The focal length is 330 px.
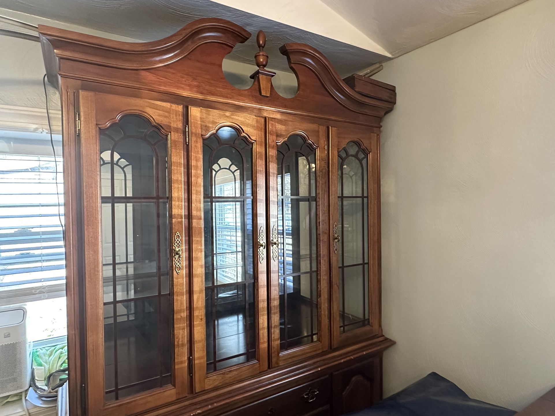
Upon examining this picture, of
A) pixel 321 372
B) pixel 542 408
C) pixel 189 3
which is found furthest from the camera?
pixel 321 372

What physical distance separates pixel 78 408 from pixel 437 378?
57.2 inches

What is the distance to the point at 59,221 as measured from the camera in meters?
1.55

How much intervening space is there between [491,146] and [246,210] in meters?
1.10

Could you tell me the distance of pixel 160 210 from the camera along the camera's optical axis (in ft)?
3.95

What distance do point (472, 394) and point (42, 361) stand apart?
2009 millimetres

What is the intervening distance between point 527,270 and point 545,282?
7cm

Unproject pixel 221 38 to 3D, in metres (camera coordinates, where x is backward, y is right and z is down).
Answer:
(-1.28, -0.22, -0.66)

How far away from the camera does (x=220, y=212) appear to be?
1336 mm

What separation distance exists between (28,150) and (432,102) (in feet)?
6.30

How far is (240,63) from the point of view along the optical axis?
190cm

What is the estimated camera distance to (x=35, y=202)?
1.49 m

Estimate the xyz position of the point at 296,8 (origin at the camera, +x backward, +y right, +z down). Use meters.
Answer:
(-1.50, 0.09, -0.91)

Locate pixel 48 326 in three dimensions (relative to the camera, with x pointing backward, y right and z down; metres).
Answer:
(-1.60, -1.11, 0.57)

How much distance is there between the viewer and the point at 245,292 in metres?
1.40

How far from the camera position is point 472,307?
1.52m

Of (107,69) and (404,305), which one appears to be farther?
(404,305)

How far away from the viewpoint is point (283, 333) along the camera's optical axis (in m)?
1.50

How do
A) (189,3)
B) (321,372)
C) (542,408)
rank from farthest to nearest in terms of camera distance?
(321,372), (189,3), (542,408)

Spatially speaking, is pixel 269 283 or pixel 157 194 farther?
pixel 269 283

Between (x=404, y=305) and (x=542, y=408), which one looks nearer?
(x=542, y=408)

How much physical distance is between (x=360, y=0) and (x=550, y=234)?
128 centimetres

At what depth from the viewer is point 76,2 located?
131cm
